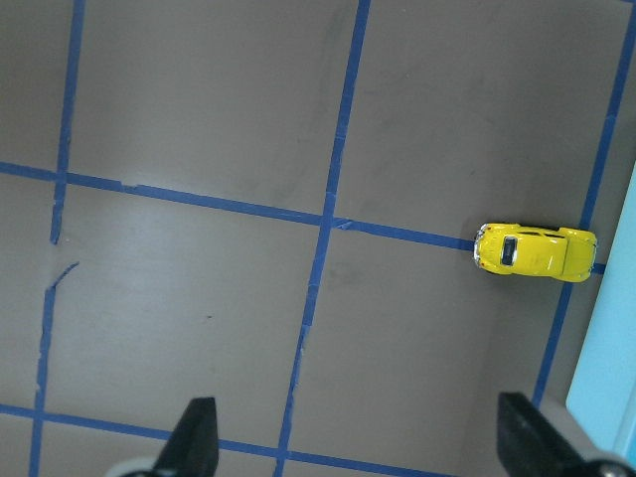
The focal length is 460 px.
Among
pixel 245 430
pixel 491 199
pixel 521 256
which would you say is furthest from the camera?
pixel 245 430

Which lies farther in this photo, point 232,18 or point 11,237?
point 11,237

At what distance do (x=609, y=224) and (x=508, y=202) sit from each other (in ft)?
0.327

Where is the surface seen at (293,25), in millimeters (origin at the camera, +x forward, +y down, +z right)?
(401, -184, -27)

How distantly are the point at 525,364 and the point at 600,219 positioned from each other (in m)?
0.157

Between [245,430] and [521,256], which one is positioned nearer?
[521,256]

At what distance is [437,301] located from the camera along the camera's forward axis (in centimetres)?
44.1

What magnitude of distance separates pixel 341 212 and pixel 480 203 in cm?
13.0

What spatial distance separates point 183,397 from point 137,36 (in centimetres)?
34.0

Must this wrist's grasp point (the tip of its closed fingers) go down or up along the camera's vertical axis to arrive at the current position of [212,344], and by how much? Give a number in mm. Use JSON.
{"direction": "down", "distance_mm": 46}

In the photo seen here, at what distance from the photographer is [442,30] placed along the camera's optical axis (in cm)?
40.2

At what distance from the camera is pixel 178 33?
0.402 m

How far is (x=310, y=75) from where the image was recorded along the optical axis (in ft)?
1.337

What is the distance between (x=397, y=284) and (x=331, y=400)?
0.134 m

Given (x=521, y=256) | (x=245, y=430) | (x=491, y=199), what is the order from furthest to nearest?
(x=245, y=430) > (x=491, y=199) > (x=521, y=256)

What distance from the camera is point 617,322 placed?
1.321 feet

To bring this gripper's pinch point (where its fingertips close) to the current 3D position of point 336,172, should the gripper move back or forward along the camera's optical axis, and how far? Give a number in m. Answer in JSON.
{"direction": "forward", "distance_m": 0.261}

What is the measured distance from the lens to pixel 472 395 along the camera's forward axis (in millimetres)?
456

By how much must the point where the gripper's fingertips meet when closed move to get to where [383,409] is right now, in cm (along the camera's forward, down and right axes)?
(29.8, 11.4, 4.8)

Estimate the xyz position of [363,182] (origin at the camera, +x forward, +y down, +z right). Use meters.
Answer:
(0.423, -0.049, 0.036)

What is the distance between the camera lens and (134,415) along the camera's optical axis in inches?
18.01

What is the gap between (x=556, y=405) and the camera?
1.503 feet

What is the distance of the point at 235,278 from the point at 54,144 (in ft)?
0.669

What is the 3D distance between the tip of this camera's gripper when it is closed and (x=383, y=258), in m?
0.281

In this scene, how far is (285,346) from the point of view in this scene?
0.447 metres

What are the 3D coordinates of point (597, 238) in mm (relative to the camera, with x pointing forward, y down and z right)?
(434, 3, 259)
